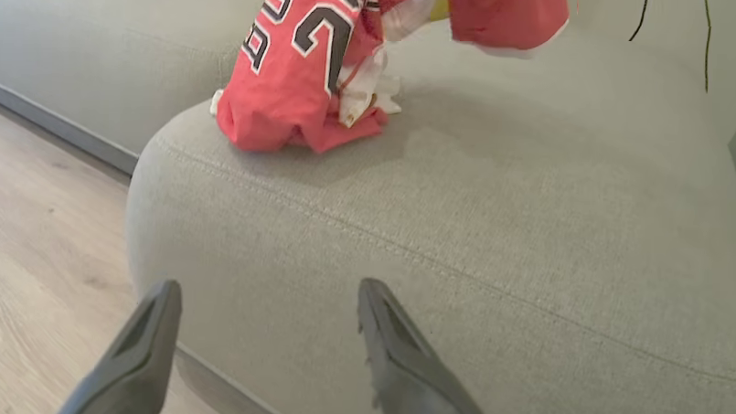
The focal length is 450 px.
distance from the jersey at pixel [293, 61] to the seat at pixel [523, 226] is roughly 0.202 metres
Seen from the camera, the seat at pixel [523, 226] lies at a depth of 0.340 metres.
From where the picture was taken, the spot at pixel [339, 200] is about 0.347 metres away.
